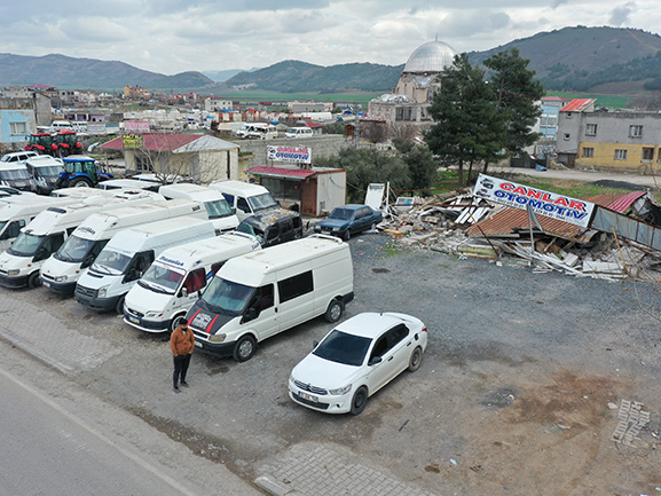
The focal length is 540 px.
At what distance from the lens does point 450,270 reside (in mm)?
19555

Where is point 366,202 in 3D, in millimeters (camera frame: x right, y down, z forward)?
(1916, -2476, 29278)

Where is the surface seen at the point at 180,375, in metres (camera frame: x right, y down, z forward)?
(-3.12, 2.64, 11.32)

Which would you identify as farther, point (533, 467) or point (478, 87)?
point (478, 87)

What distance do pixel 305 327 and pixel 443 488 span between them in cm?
679

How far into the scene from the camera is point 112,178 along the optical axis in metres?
33.7

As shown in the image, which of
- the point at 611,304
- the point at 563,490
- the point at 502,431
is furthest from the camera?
the point at 611,304

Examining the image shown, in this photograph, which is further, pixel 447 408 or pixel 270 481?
pixel 447 408

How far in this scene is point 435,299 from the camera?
16.5 meters

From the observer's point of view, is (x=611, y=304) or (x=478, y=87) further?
(x=478, y=87)

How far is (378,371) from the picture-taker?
1050cm

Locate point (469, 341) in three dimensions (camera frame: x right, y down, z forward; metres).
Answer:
(3.42, 2.32, 13.45)

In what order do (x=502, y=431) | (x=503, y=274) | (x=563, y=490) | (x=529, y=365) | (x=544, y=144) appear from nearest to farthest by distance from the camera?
(x=563, y=490) → (x=502, y=431) → (x=529, y=365) → (x=503, y=274) → (x=544, y=144)

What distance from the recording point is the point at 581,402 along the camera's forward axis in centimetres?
1065

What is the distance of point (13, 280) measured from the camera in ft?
54.3

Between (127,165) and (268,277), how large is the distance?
91.8ft

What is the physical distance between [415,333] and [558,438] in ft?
11.3

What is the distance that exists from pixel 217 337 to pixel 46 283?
23.9 feet

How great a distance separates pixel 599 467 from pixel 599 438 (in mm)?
926

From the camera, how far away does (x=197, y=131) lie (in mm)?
63403

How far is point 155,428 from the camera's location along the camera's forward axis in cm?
975

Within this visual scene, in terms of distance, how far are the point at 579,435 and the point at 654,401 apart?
2.36 meters

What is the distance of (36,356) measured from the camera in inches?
493
